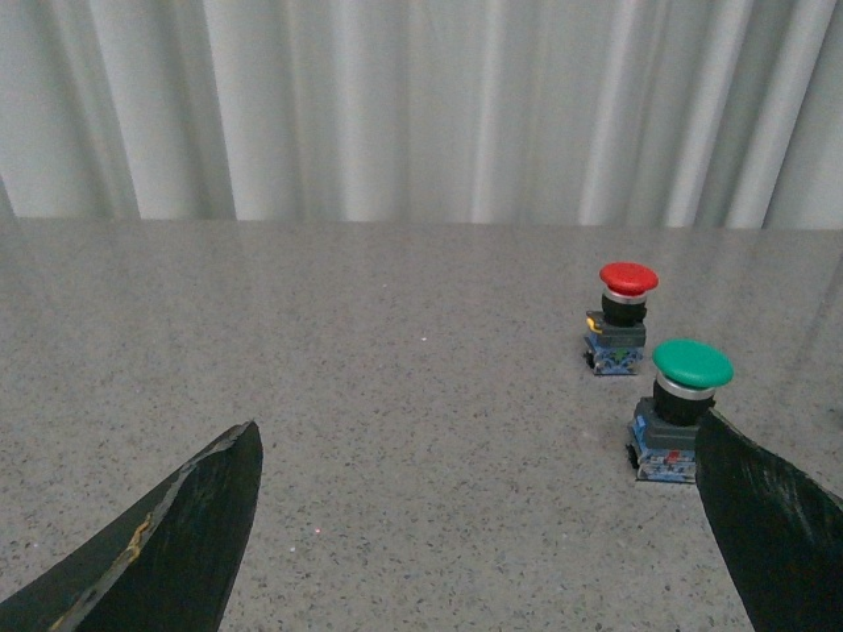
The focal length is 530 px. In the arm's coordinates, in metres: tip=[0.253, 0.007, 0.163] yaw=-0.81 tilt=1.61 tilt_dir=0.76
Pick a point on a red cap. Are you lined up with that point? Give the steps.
Red cap: pixel (625, 277)
Spot straight below the gripper: below the image
Error right in the image ≈ 0.130 m
Error up in the image ≈ 0.250 m
Image right, in the arm's axes = (cos(yaw), sin(yaw)) = (cos(-0.81), sin(-0.81)) = (0.689, -0.724)
Image up, in the arm's axes = (-sin(yaw), cos(yaw)) = (0.724, 0.689)
Move = error right × image right + error up × image up = 0.130 × (0.689, -0.724) + 0.250 × (0.724, 0.689) = (0.271, 0.078) m
Target = tip + move = (0.253, 0.007) + (0.271, 0.078) = (0.524, 0.085) m
Length of the move = √(0.271² + 0.078²) = 0.282 m
Lined up (within 0.02 m)? 0.282 ≥ 0.02, so no
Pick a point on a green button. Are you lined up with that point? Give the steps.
Green button: pixel (689, 362)
Spot straight below the gripper: below the image
Error right in the image ≈ 0.130 m
Error up in the image ≈ 0.148 m
Image right, in the arm's axes = (cos(yaw), sin(yaw)) = (cos(-0.81), sin(-0.81)) = (0.689, -0.724)
Image up, in the arm's axes = (-sin(yaw), cos(yaw)) = (0.724, 0.689)
Move = error right × image right + error up × image up = 0.130 × (0.689, -0.724) + 0.148 × (0.724, 0.689) = (0.197, 0.008) m
Target = tip + move = (0.253, 0.007) + (0.197, 0.008) = (0.450, 0.015) m
Length of the move = √(0.197² + 0.008²) = 0.197 m
Lined up (within 0.02 m)? 0.197 ≥ 0.02, so no
